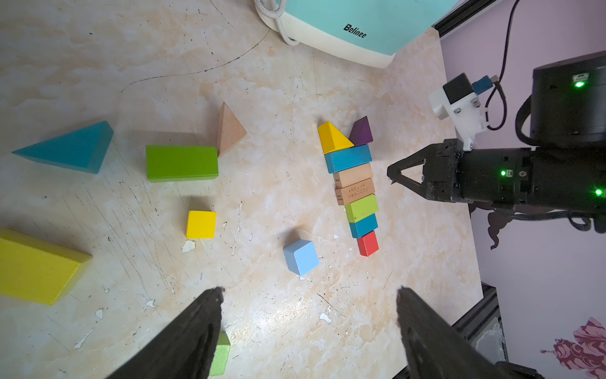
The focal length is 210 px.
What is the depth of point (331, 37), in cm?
32.3
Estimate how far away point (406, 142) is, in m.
0.461
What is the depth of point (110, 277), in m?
0.187
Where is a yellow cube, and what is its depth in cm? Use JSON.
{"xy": [200, 220], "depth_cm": 20.8}
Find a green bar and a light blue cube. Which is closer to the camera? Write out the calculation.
Green bar: at (175, 163), depth ≈ 19.9 cm
Light blue cube: at (300, 253), depth ≈ 25.6 cm
Compare the depths: 19.9 < 25.6
Closer: green bar
